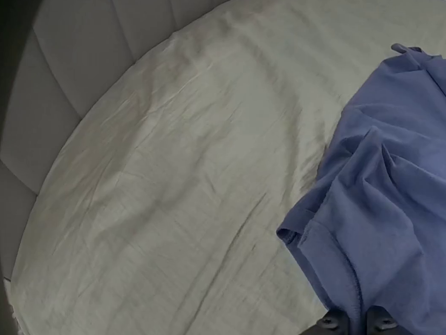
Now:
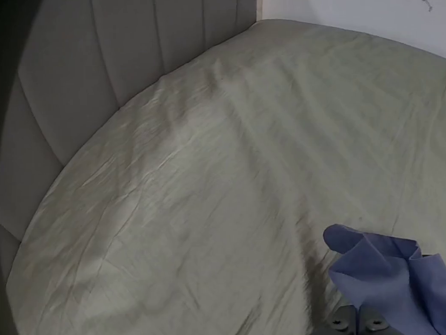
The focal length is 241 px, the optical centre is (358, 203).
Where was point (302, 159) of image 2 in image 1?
[316, 69]
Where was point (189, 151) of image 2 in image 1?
[208, 74]
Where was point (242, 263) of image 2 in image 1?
[261, 148]
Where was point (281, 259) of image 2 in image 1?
[299, 142]
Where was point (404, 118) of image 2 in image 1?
[412, 42]
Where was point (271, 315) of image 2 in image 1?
[289, 189]
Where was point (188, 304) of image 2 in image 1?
[204, 190]
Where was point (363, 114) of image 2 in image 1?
[372, 37]
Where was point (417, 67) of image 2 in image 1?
[423, 7]
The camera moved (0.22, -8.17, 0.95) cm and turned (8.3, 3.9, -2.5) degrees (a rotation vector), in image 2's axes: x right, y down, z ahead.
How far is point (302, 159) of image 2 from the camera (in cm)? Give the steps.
Same point in image 1: (316, 69)
Lens distortion: too large to triangulate
Estimated depth ≈ 29.2 cm
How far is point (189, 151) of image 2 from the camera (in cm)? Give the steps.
Same point in image 1: (208, 74)
Lens distortion: too large to triangulate
Estimated depth ≈ 26.4 cm
